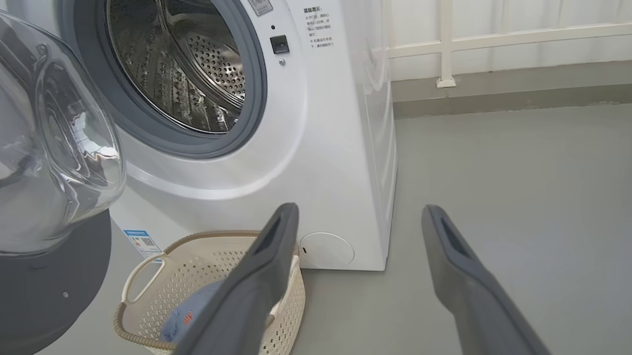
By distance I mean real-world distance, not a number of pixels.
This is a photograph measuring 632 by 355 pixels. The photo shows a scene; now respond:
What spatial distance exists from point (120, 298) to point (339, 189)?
580mm

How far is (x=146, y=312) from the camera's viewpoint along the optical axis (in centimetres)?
57.3

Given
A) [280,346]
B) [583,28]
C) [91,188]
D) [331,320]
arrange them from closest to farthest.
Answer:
1. [91,188]
2. [280,346]
3. [331,320]
4. [583,28]

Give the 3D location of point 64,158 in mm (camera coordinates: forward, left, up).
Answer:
(347, 258, 21)

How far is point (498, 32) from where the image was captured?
1.010 metres

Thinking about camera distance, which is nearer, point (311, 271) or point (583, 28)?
point (311, 271)

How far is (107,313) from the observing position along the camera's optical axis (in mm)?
713

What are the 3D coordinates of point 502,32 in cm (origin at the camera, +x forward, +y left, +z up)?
(99.9, -64.1, 49.9)

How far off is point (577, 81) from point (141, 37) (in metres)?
1.253

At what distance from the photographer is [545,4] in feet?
3.013

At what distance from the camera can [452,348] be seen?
0.469m

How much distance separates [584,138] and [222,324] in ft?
3.524

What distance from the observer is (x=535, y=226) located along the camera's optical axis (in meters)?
0.607

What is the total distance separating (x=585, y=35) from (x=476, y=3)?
1.211 ft

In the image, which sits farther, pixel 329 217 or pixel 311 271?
pixel 311 271

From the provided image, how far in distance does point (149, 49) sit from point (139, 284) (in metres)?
0.422

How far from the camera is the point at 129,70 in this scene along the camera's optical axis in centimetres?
57.0

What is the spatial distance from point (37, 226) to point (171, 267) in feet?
1.069

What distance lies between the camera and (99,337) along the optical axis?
0.667m

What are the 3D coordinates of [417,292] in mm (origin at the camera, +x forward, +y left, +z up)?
(562, -181, -207)

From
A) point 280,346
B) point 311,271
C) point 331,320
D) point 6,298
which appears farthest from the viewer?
point 311,271

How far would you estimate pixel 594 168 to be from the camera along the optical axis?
696 millimetres

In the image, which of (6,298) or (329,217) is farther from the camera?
(329,217)
